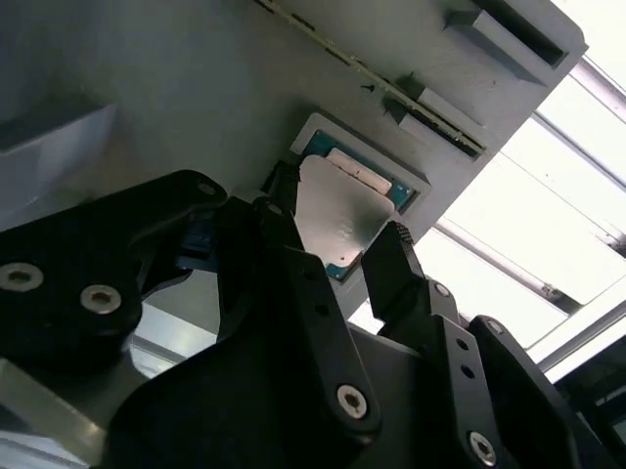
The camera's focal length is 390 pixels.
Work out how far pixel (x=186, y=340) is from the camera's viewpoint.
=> 22.4 cm
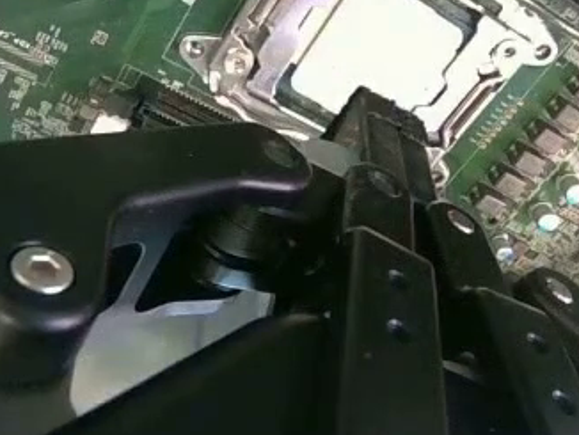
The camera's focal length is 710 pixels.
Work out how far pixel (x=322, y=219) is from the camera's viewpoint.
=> 11.8 cm
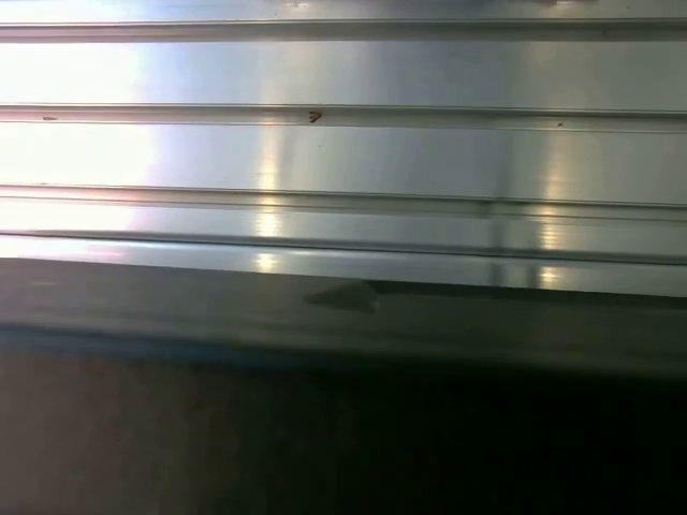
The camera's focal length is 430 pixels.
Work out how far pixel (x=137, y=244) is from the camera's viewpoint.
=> 22.0 cm
